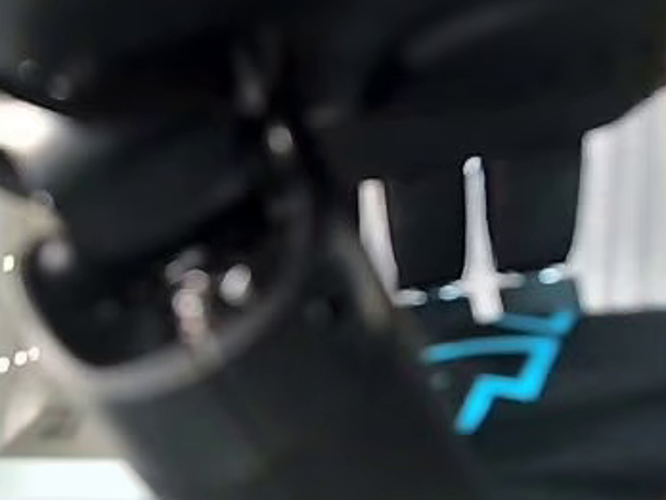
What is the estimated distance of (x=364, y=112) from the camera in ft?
0.215

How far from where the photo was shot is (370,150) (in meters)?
0.071

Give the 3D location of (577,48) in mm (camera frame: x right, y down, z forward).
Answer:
(25, -21, 65)

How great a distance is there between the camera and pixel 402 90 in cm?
6.4

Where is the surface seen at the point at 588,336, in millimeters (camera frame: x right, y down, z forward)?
(63, 22, 151)

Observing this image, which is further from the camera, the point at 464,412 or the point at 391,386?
the point at 464,412

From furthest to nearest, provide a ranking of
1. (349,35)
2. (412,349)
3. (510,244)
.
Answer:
(510,244) → (412,349) → (349,35)

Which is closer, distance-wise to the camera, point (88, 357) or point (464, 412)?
point (88, 357)

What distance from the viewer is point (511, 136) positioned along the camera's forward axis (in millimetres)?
75

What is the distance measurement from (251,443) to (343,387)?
0.013 meters

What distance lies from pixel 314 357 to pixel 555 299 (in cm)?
10.6

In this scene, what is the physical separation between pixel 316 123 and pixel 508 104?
0.072ft

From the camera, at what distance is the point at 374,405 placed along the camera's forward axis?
71 millimetres

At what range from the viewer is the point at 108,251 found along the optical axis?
6.3 cm

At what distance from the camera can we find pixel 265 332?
0.204ft

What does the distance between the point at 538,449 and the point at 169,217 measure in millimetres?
109

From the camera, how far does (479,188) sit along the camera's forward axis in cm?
13.3

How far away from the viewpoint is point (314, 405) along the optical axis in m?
0.067

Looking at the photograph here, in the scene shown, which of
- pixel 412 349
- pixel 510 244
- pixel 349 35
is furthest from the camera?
pixel 510 244

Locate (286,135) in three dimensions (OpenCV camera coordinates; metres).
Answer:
(-0.005, -0.012, 0.063)

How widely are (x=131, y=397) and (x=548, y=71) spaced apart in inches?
2.28

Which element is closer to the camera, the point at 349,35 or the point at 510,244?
the point at 349,35

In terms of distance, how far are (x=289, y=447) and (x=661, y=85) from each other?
0.060 m
